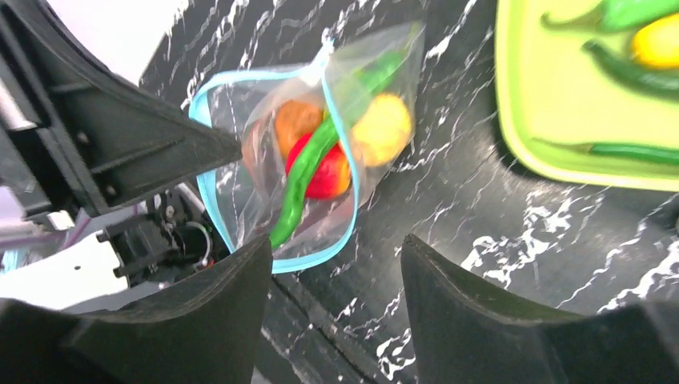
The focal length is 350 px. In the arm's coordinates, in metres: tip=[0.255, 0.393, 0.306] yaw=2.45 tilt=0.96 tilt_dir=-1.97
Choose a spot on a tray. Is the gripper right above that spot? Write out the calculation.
Tray: at (552, 104)
Spot straight below the gripper: (427, 216)
Offset right in the picture ≈ 0.133 m
Offset up in the picture ≈ 0.118 m
Picture right, in the arm's axes = (cos(yaw), sin(yaw)) = (cos(2.45), sin(2.45)) = (-0.770, 0.638)
Picture up, in the arm's axes = (-sin(yaw), cos(yaw)) = (-0.638, -0.770)
Move = offset right * picture right + offset up * picture up = 0.133 * (-0.770, 0.638) + 0.118 * (-0.638, -0.770) = (-0.178, -0.006) m
Goal = tip + move = (0.255, 0.393) + (-0.178, -0.006) = (0.077, 0.387) m
Length of the move = sqrt((-0.178)^2 + (-0.006)^2) = 0.178 m
Lined up (within 0.02 m)? 0.178 >= 0.02, so no
